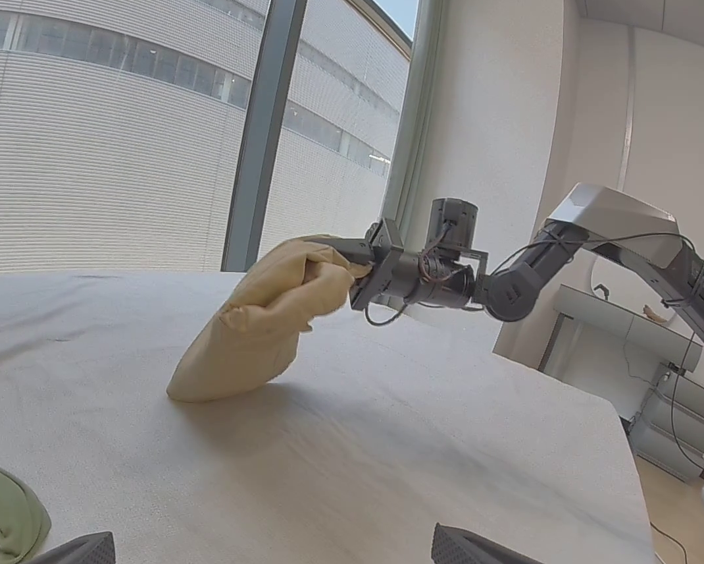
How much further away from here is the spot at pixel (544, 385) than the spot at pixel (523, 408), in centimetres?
23.6 cm

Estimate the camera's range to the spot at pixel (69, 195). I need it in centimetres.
92.3 cm

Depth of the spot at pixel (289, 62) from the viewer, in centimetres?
141.6 cm

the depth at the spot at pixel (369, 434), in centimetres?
41.6 cm

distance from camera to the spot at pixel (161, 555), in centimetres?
16.0 cm

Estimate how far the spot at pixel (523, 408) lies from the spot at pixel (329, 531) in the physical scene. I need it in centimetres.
59.2 cm

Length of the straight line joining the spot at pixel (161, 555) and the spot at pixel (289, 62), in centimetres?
171.3 cm

